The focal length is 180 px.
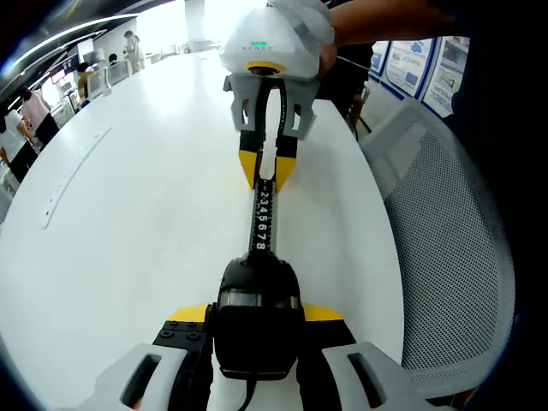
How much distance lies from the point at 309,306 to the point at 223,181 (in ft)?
0.60

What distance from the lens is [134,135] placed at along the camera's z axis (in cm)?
29.3

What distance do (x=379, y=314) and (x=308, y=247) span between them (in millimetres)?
115

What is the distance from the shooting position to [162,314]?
14.0cm

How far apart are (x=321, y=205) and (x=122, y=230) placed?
0.26 meters

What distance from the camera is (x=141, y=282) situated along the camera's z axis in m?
0.15

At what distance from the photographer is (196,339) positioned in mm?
62

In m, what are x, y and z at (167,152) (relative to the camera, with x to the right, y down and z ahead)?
(-0.164, -0.107, 0.258)

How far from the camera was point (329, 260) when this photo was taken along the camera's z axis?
0.18 metres

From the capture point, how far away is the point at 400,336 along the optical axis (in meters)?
0.13

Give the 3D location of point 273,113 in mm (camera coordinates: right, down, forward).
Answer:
(16, -214, 332)

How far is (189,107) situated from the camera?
1.140ft

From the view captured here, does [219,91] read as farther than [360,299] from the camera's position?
Yes

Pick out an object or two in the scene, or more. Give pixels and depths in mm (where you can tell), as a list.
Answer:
- black tape measure case (258, 309): 77 mm
- mesh chair (454, 223)

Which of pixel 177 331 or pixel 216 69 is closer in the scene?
pixel 177 331

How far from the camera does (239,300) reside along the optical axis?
81mm

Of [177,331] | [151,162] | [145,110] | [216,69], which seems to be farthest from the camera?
[216,69]

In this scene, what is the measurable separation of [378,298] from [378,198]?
144mm
